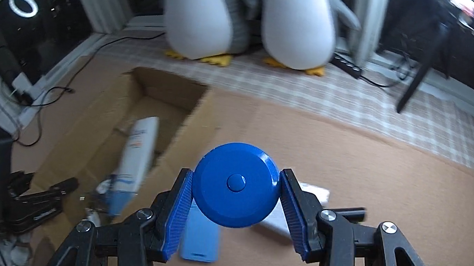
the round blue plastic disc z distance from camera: 10.4 centimeters
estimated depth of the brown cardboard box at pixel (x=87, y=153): 26.7 centimeters
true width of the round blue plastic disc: 4.5 centimeters
